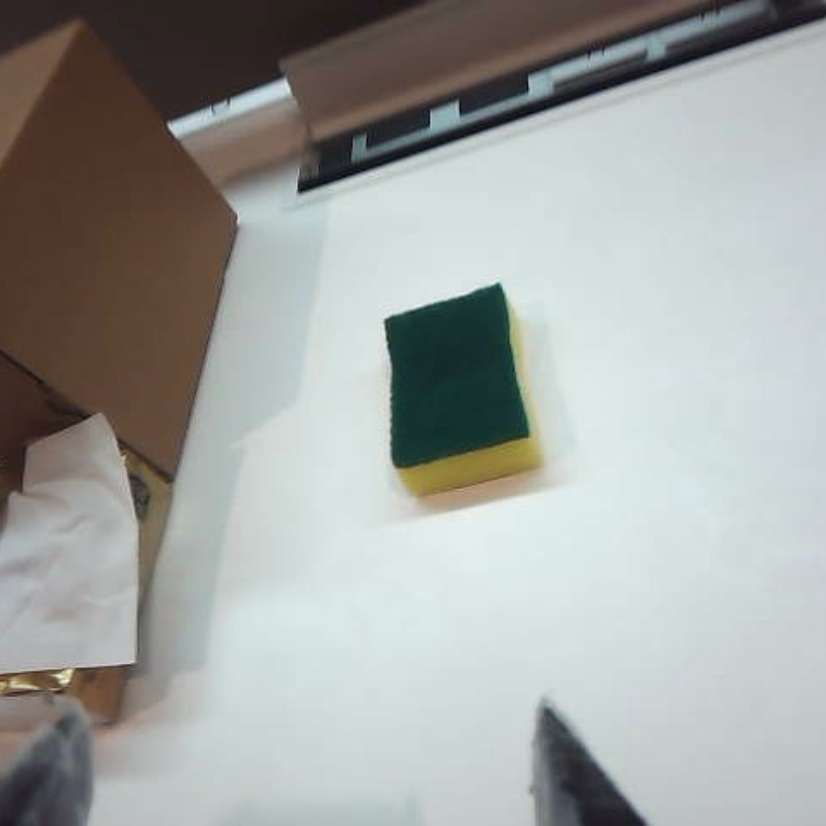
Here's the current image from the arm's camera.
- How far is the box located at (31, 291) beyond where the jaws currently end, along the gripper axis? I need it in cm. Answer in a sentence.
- The remaining forward travel before the fingers are even with the box located at (31, 291) is 30.5 cm.
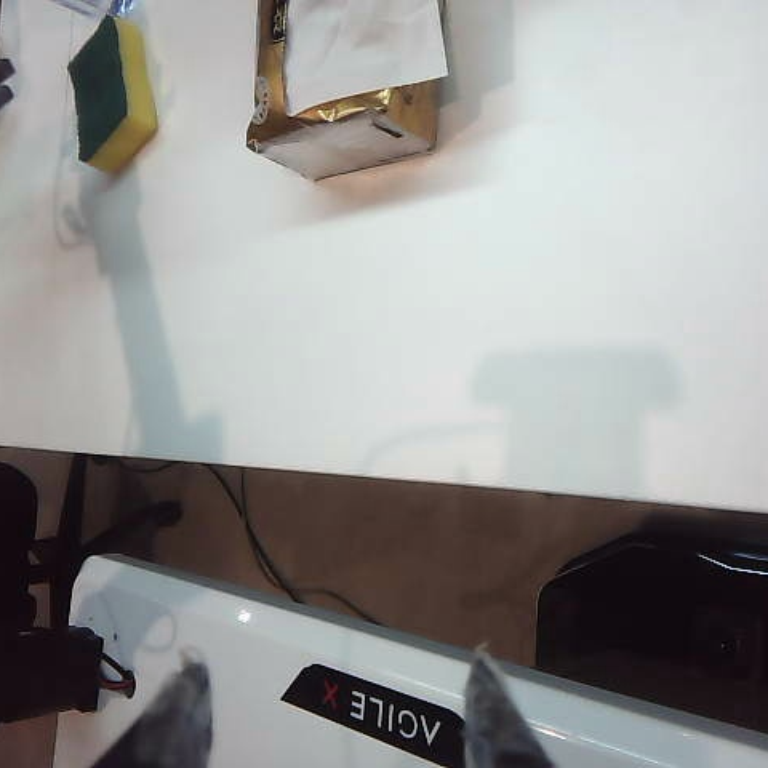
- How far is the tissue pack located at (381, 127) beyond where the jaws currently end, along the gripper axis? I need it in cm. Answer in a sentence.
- The remaining forward travel before the fingers are even with the tissue pack located at (381, 127) is 31.6 cm.
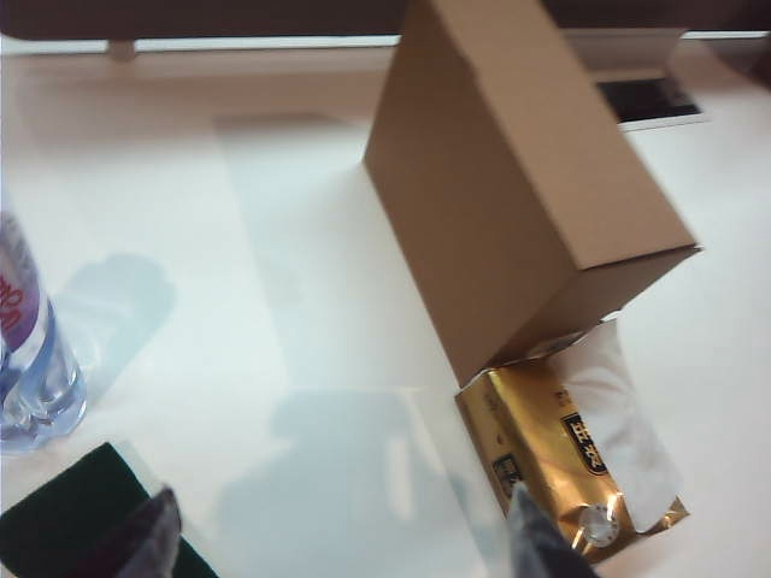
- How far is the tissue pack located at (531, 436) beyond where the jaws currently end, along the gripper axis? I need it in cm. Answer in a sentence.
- The remaining forward travel before the fingers are even with the tissue pack located at (531, 436) is 20.1 cm.
